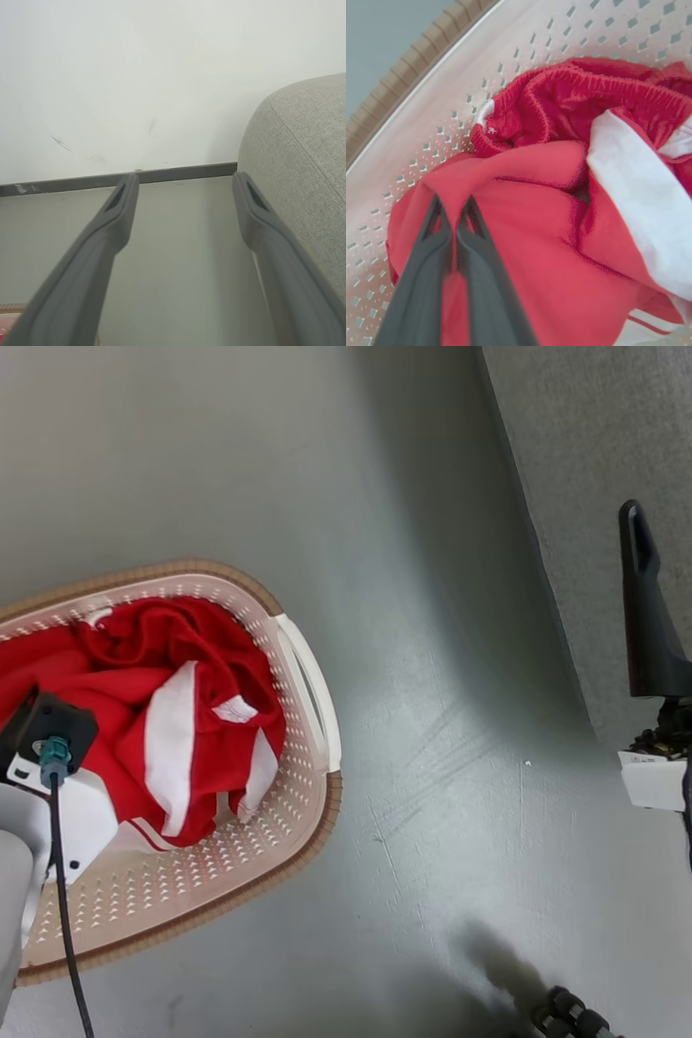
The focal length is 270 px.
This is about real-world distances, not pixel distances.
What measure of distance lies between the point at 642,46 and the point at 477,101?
4.35 inches

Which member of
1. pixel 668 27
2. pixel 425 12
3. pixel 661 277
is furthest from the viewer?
pixel 425 12

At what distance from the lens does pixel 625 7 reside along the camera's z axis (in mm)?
169

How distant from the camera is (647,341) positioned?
20.0cm

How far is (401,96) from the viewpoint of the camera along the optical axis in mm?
126

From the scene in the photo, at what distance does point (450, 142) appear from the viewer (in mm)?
191

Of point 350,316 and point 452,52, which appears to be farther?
point 350,316

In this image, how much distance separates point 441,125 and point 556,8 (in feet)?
0.314

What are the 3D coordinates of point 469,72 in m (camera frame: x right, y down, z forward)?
(-0.029, -0.059, 0.157)

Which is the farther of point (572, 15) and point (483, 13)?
point (572, 15)

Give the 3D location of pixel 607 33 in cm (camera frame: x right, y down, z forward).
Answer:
(5.6, -8.9, 18.7)

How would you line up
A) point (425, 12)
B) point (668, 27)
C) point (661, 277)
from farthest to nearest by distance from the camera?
point (425, 12), point (668, 27), point (661, 277)

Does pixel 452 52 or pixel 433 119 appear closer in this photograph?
pixel 452 52

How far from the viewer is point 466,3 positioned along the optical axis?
12.0cm

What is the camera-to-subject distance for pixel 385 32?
0.310 m

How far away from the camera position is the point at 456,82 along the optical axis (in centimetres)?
15.4

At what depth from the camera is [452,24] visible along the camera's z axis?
4.84 inches

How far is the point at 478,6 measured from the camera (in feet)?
0.416

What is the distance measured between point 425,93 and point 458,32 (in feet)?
0.113

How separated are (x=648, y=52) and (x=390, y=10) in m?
0.301

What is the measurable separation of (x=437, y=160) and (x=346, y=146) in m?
0.080

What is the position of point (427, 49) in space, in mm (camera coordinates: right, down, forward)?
(-42, -58, 119)

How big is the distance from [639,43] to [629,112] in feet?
0.198
